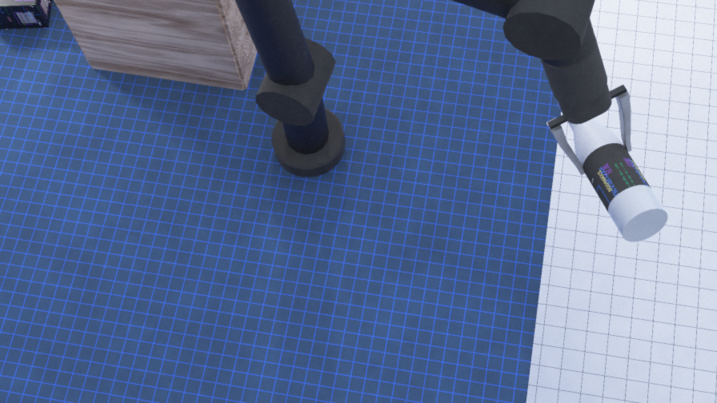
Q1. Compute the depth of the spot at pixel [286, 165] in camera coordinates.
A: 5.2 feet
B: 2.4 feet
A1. A: 5.2 feet

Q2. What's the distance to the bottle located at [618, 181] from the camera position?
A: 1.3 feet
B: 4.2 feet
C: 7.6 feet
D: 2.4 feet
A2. B: 4.2 feet

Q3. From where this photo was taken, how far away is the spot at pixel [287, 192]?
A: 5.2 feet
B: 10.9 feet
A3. A: 5.2 feet

